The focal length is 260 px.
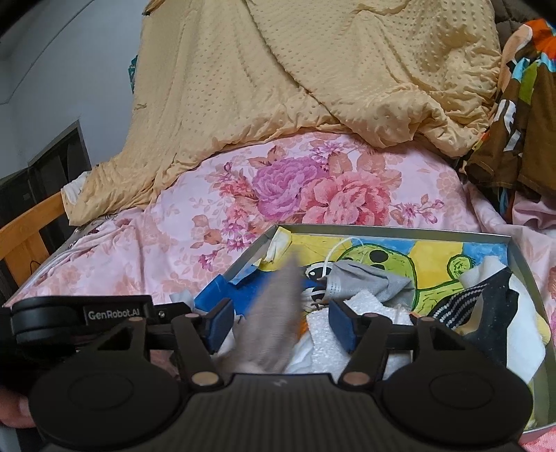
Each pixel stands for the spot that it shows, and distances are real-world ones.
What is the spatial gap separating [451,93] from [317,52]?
374mm

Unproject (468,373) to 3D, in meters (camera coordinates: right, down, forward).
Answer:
(0.049, 0.035, 0.047)

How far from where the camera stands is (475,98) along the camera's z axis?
0.31 meters

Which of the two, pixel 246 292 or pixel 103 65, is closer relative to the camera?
pixel 246 292

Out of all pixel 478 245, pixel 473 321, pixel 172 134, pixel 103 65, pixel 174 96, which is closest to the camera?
pixel 473 321

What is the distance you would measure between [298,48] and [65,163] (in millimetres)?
1663

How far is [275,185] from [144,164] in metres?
0.46

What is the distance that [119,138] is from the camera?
1.05 m

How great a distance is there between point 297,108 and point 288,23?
1.218 feet

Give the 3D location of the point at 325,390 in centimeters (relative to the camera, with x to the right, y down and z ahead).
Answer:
(1.0, 3.4, 5.2)

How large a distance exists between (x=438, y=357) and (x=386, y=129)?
16.41 inches

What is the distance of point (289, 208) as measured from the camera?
0.43 metres

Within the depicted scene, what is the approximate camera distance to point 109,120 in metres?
1.01

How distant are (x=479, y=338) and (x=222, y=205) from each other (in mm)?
432

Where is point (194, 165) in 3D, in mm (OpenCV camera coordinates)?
(-205, -177, 563)

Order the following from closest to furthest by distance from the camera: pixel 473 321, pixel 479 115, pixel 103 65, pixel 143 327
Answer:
pixel 143 327 < pixel 473 321 < pixel 479 115 < pixel 103 65

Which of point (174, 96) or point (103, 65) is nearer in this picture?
point (174, 96)

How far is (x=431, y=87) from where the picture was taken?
42.3 cm

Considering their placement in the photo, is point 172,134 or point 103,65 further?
point 103,65

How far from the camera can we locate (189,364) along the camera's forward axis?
0.06 metres

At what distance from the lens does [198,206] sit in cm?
46.6

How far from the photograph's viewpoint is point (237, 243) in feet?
1.37

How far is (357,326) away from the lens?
9.7 cm
